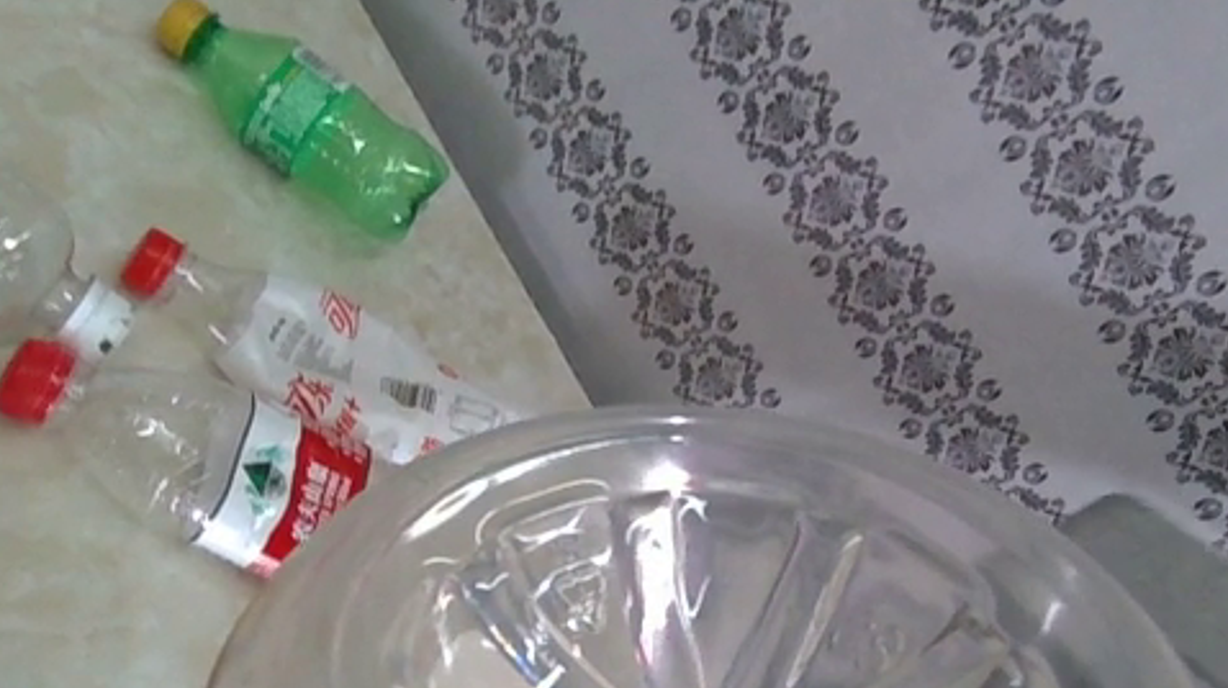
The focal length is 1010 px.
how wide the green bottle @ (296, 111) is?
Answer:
The green bottle @ (296, 111): about 5.9 cm.
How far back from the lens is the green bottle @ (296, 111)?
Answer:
Looks like 52.5 cm.
